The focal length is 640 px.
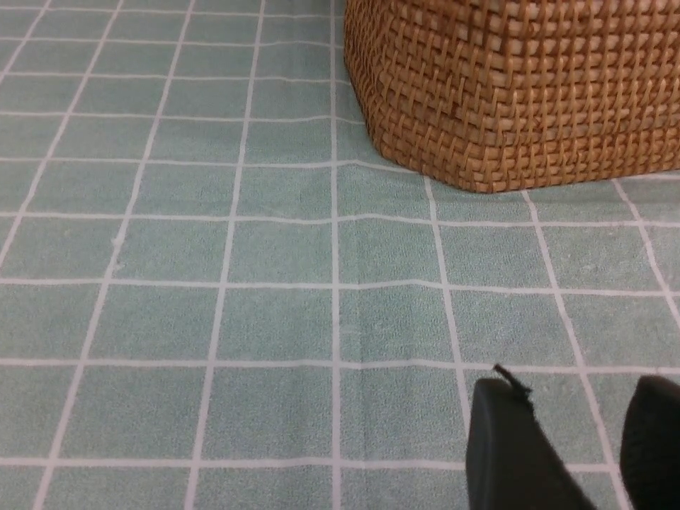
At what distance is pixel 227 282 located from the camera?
10.68 inches

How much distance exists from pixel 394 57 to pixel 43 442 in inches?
8.50

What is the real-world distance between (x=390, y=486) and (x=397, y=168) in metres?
0.173

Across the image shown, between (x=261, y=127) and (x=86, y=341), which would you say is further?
(x=261, y=127)

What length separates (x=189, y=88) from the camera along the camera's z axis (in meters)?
0.379

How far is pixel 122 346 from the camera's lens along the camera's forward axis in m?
0.246

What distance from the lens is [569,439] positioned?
0.226 meters

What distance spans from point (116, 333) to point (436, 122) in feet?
0.559

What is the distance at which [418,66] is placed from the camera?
0.952 ft

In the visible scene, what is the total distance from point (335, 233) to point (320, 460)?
0.370 ft

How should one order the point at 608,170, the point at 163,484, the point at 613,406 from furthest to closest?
the point at 608,170, the point at 613,406, the point at 163,484

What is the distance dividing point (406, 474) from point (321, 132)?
200mm

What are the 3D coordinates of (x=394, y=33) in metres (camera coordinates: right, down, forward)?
(0.025, -0.100, 0.291)

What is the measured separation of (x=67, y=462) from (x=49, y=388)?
0.105ft

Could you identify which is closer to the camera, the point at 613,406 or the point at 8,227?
the point at 613,406

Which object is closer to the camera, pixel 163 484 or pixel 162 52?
pixel 163 484

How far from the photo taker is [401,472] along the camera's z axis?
8.44 inches

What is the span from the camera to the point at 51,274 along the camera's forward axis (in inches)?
10.64

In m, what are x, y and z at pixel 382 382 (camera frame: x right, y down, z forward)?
(0.016, 0.048, 0.240)

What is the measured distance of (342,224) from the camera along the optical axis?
0.300 meters

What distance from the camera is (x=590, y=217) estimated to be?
0.312m

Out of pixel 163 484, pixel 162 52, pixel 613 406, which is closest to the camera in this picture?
pixel 163 484

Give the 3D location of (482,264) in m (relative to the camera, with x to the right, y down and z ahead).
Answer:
(0.063, 0.004, 0.286)
